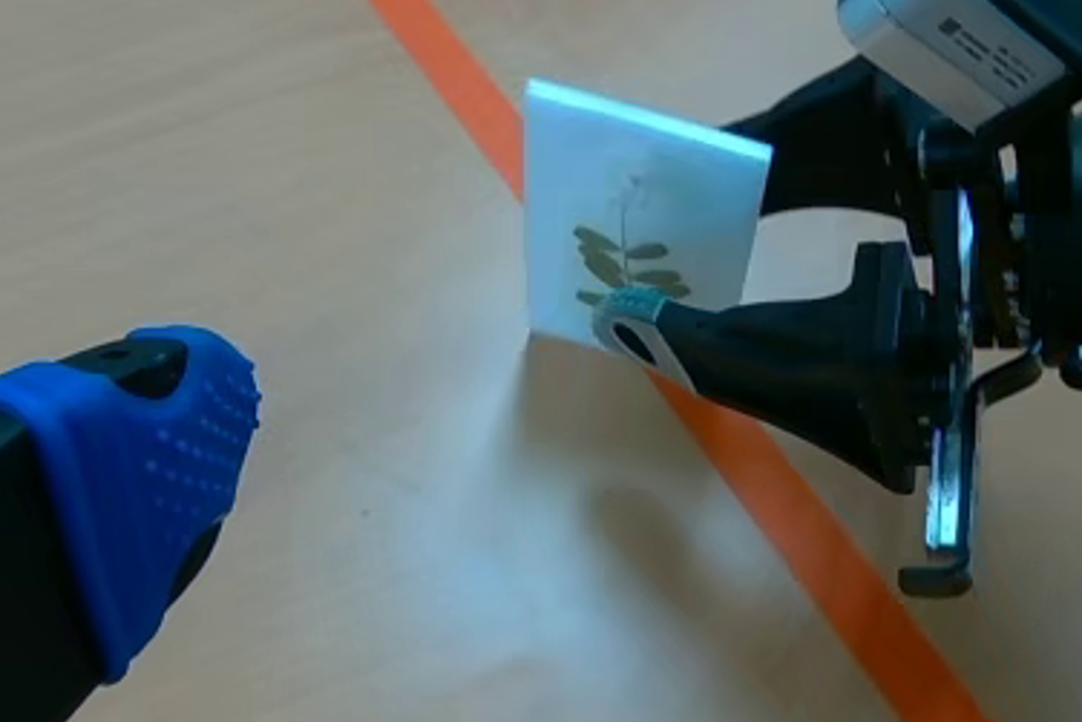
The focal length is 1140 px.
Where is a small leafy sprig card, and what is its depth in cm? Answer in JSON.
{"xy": [640, 197], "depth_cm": 27.4}
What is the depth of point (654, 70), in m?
0.402
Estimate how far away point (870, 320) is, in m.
0.217
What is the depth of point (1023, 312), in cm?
23.1
